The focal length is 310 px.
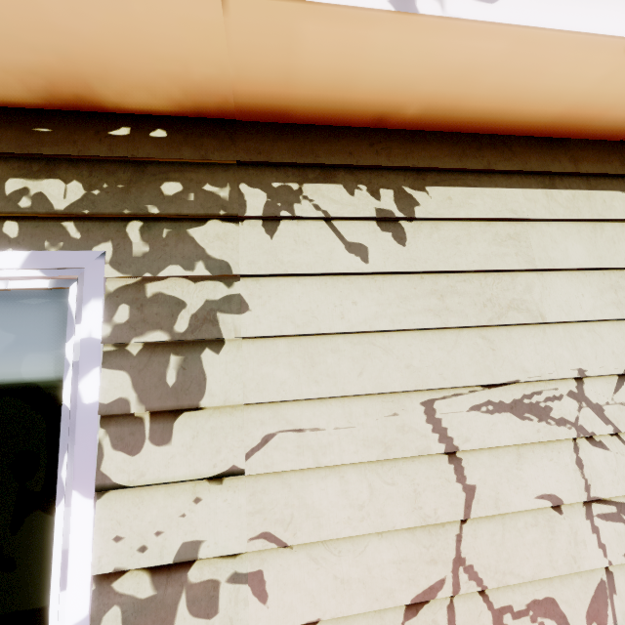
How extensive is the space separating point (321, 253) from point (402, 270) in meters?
0.36

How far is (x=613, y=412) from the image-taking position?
1.39 meters

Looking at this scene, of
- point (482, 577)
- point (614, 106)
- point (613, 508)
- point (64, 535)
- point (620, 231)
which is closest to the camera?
point (64, 535)

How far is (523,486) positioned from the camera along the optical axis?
1274mm

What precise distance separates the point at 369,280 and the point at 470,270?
0.47m

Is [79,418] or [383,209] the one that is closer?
[79,418]

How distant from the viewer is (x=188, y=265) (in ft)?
4.02

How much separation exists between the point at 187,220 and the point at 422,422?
1.25 m

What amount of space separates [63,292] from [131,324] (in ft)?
1.01

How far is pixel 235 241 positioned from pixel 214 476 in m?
0.89

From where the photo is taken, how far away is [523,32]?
3.51 feet

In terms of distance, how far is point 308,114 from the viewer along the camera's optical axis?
1365mm

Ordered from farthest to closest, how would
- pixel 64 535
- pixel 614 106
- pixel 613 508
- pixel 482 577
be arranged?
pixel 614 106
pixel 613 508
pixel 482 577
pixel 64 535

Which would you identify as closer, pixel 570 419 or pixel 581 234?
pixel 570 419

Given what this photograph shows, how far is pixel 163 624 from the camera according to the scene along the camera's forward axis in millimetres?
1023

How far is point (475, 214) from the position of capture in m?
1.45

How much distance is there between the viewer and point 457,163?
4.87 ft

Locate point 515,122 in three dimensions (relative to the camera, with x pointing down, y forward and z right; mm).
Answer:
(-906, 1490, 966)

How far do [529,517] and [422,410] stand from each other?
61 cm

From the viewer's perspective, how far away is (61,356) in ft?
3.81

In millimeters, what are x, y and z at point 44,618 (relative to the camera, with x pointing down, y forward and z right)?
(1006, 1027, -881)

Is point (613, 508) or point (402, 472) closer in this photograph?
point (402, 472)

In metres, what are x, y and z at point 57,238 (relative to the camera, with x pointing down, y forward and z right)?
(-0.28, 1.18, -0.96)
